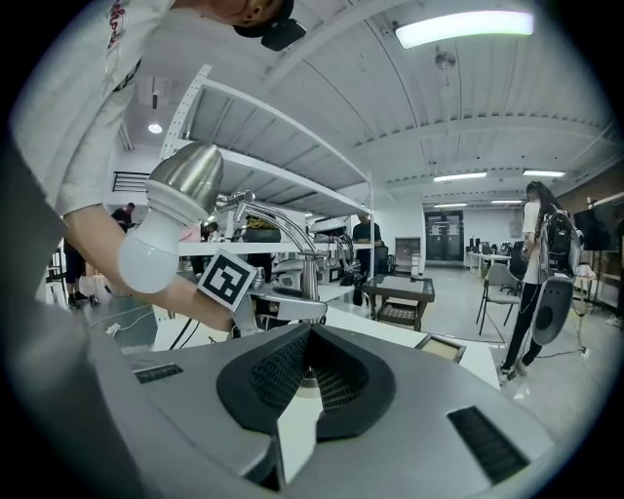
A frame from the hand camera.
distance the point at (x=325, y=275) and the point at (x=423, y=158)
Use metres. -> ~3.29 m.
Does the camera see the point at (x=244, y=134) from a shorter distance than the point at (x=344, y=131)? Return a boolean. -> True
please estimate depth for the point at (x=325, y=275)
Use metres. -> ~1.34 m.
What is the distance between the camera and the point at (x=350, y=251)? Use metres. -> ~1.27 m.
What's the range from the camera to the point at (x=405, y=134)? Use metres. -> ~1.78 m.
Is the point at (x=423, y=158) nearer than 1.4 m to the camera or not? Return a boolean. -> False
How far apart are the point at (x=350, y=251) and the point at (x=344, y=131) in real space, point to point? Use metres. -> ~2.09 m.
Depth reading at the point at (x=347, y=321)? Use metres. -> ~0.48 m.
